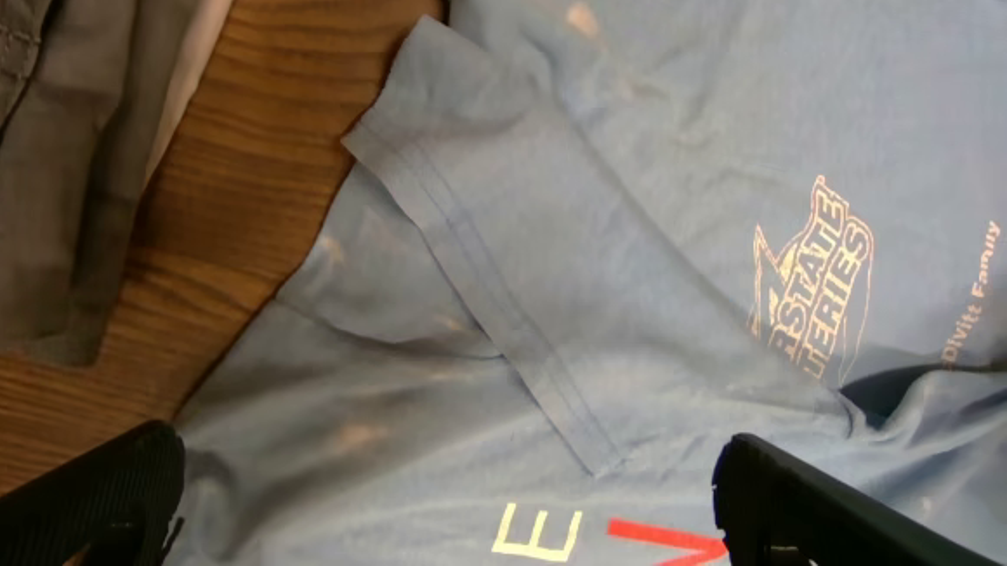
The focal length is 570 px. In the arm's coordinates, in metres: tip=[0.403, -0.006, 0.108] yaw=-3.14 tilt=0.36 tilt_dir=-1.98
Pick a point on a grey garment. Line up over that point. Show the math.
Grey garment: pixel (13, 278)
Going straight down, the gripper lands at: (404, 306)
Error right in the image ≈ -0.095 m
Error up in the image ≈ 0.022 m
Image right, in the arm's axes = (cos(yaw), sin(yaw)) = (cos(-3.14), sin(-3.14)) = (-1.000, -0.002)
Image up, in the arm's axes = (-sin(yaw), cos(yaw)) = (0.002, -1.000)
Move = error right × image right + error up × image up = -0.095 × (-1.000, -0.002) + 0.022 × (0.002, -1.000) = (0.095, -0.022) m
Goal = tip + move = (0.403, -0.006) + (0.095, -0.022) = (0.498, -0.028) m
Length of the move = √(0.095² + (-0.022)²) = 0.098 m
Lined up to begin with (within 0.02 m)? 0.098 ≥ 0.02, so no
